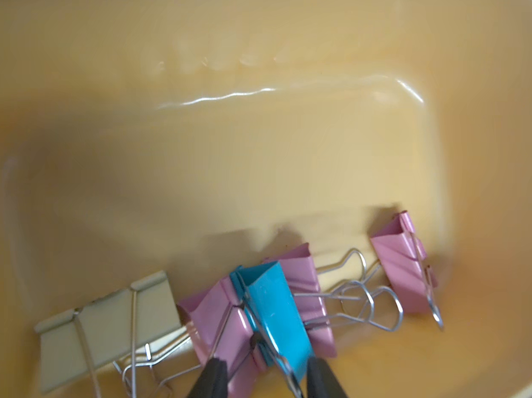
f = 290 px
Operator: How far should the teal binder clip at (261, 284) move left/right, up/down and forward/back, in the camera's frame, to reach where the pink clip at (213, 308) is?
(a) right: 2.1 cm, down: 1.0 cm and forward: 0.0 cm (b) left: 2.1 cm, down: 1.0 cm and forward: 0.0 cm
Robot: b
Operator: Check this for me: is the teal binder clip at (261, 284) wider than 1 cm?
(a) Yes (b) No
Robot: a
